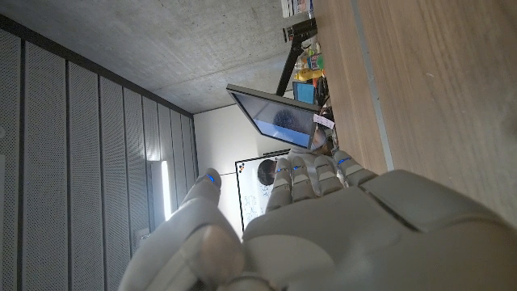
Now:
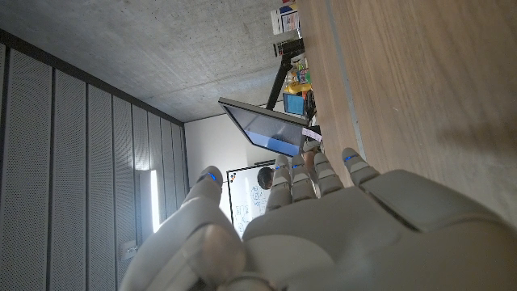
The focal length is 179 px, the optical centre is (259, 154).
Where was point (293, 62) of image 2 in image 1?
[303, 48]
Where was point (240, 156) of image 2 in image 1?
[250, 145]
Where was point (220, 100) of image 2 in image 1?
[228, 87]
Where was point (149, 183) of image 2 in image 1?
[161, 175]
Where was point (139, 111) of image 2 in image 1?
[149, 102]
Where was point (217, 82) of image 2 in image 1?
[225, 71]
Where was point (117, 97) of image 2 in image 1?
[128, 89]
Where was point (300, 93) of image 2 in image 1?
[310, 80]
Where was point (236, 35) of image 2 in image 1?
[244, 20]
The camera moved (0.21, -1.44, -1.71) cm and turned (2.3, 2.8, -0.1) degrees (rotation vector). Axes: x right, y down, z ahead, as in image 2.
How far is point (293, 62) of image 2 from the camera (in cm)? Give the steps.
Same point in image 1: (303, 48)
Lens distortion: small, but non-square pixels can throw off triangulation
Depth by eye ≈ 137.9 cm
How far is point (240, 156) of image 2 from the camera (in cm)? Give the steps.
Same point in image 1: (250, 145)
Lens distortion: small
Corrected for the turn = (250, 145) rotated by (-2.3, -2.8, 0.1) degrees = (241, 152)
Parallax in y = 152 − 156 = -4 px, too small to triangulate
Depth by eye ≈ 246.6 cm
